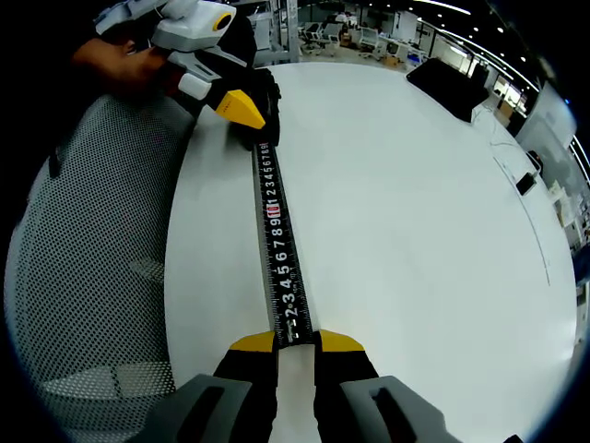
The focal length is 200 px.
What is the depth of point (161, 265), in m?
0.172
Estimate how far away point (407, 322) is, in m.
0.127
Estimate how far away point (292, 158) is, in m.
0.202
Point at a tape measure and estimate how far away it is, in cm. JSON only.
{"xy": [286, 290], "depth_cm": 11.9}
